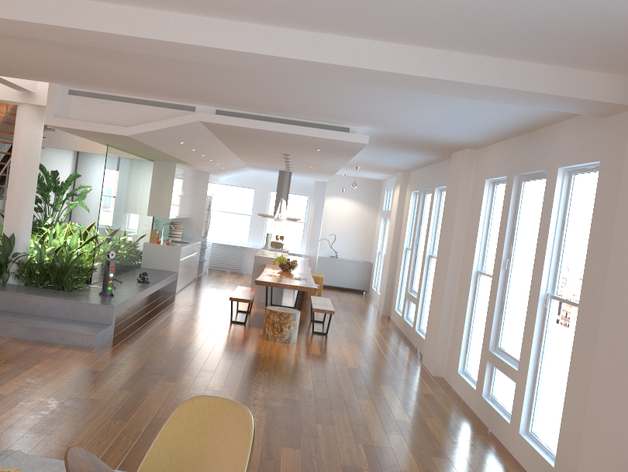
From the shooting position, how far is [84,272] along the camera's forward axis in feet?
28.9

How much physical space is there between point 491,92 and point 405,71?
2.00ft

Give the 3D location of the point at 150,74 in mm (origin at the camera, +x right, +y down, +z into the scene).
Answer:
(-1404, -1377, 5870)

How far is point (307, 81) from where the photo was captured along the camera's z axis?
525 centimetres

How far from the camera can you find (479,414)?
659 centimetres

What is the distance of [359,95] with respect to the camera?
5.55 m

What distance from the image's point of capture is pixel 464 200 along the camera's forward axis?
8.11 meters

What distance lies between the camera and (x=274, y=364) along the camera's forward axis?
7.63 m

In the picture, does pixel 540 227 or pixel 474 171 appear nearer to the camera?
pixel 540 227

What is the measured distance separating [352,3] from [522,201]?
3528mm

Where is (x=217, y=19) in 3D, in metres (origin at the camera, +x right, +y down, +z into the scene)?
(-0.58, -1.30, 4.12)

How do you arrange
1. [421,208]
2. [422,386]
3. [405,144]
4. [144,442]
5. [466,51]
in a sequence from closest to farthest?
[466,51], [144,442], [422,386], [405,144], [421,208]

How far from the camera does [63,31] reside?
4228 millimetres

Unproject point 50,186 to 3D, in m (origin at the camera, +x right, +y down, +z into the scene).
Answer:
(-4.45, -0.83, 11.52)

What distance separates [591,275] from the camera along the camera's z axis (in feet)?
15.1

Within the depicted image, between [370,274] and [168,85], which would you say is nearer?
[168,85]

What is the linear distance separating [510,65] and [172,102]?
165 inches

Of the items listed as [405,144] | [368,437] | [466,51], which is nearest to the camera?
[466,51]

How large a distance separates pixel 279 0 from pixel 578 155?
8.73 feet

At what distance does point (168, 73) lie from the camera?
5677mm

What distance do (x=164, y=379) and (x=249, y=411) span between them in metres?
3.25

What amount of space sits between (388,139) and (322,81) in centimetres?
310

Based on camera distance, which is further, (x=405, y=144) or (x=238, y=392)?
(x=405, y=144)
